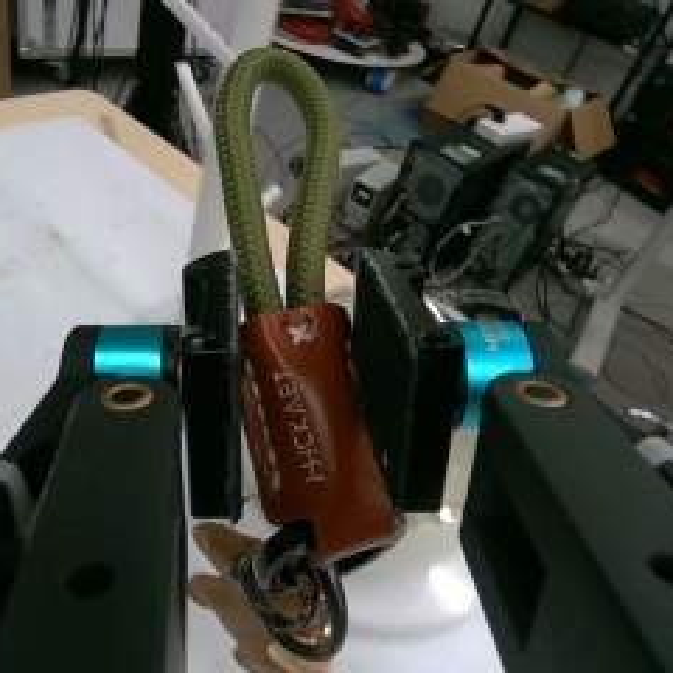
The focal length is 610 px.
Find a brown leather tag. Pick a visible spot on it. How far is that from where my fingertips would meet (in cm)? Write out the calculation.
Where the fingertips would meet: at (296, 371), depth ≈ 11.2 cm
Brown leather tag: at (321, 486), depth ≈ 9.8 cm
Forward = object depth - fingertip depth = 9.8 - 11.2 = -1.4 cm
Right of the fingertips ≈ 0.3 cm
Down from the fingertips ≈ 1.8 cm
Total distance = sqrt(forward^2 + right^2 + down^2) = sqrt((-1.4)^2 + 0.3^2 + 1.8^2) = 2.3 cm
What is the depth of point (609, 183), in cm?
259.4
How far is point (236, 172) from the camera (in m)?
0.110
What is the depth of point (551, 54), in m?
2.892
